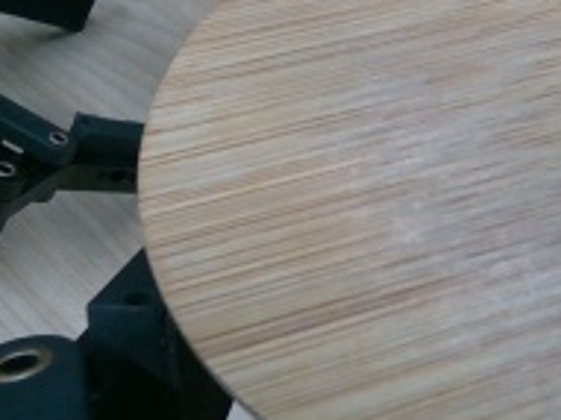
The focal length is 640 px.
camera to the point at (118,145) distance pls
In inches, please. I'd say 7.7 in.
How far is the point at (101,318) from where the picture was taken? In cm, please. About 7.9 cm.
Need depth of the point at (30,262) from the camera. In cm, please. The camera is 22.5 cm from the point at (30,262).
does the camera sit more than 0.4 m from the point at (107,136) No.
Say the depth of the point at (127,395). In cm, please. 8.2 cm, roughly.
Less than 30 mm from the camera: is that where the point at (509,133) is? No.
